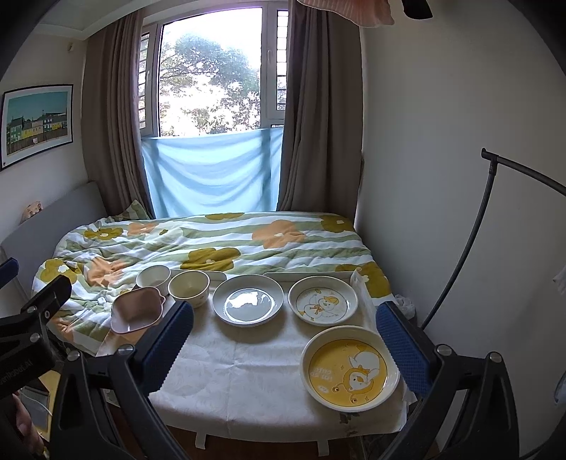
Question: Please report the distance between the lens and the bed at pixel <212, 244>. Measure in m. Use a full sentence.
Answer: The photo places the bed at pixel <212, 244> at a depth of 1.065 metres.

Question: What's the camera's distance to the white tablecloth at pixel <244, 368> (m)? Use a full sentence.
Answer: From where the picture was taken, the white tablecloth at pixel <244, 368> is about 0.353 metres away.

Question: Pick the farther one: the point at <154, 249> or the pink square bowl at pixel <136, 311>. Use a full sentence.
Answer: For the point at <154, 249> versus the pink square bowl at pixel <136, 311>, the deeper object is the point at <154, 249>.

Question: Guess how far the white cloth at pixel <226, 357> is from the lens. Measure in m. Use a full sentence.
Answer: The white cloth at pixel <226, 357> has a depth from the camera of 0.372 metres.

